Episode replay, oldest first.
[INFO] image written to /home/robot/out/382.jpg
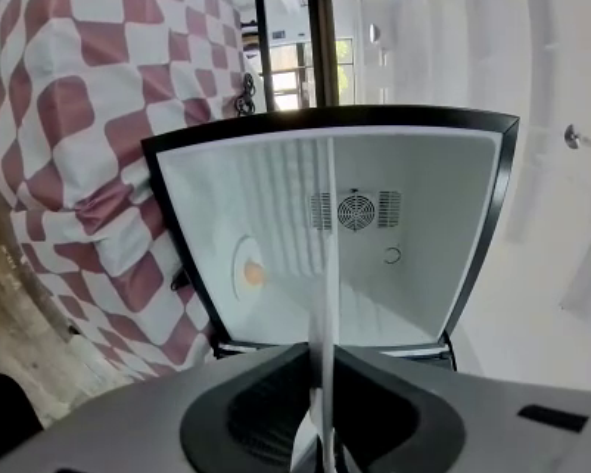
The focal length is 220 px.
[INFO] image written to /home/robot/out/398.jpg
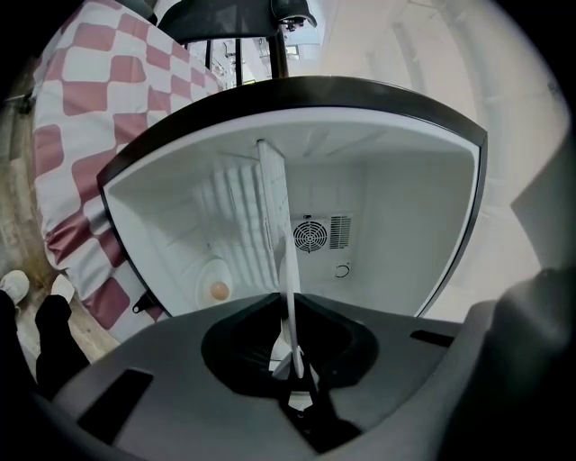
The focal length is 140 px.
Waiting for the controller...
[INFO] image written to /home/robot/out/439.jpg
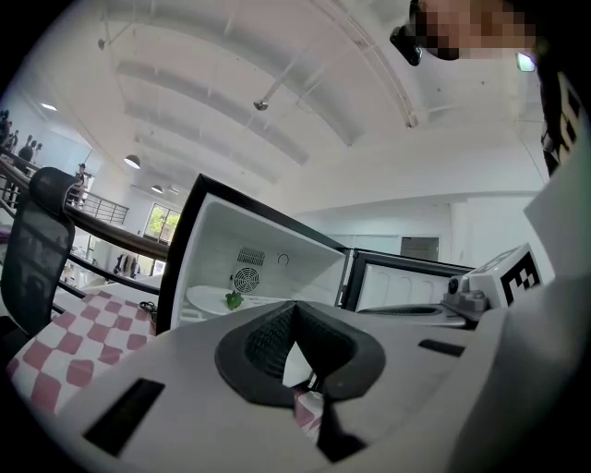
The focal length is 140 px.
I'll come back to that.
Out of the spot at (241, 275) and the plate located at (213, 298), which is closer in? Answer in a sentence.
Out of the spot at (241, 275) and the plate located at (213, 298), closest to the camera is the plate located at (213, 298).
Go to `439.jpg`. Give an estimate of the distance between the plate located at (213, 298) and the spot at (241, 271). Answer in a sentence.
The plate located at (213, 298) and the spot at (241, 271) are 12.3 cm apart.
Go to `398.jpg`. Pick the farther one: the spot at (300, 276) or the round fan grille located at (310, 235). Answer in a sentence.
Between the spot at (300, 276) and the round fan grille located at (310, 235), the greater distance from the camera belongs to the spot at (300, 276).
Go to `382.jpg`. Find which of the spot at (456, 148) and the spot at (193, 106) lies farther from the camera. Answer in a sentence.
Of the spot at (456, 148) and the spot at (193, 106), the more distant from the viewpoint is the spot at (193, 106).
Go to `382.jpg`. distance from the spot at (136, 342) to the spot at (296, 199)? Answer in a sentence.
The real-world distance between the spot at (136, 342) and the spot at (296, 199) is approximately 40.5 cm.
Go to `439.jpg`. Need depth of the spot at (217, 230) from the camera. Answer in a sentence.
Measured from the camera, the spot at (217, 230) is 35.8 cm away.
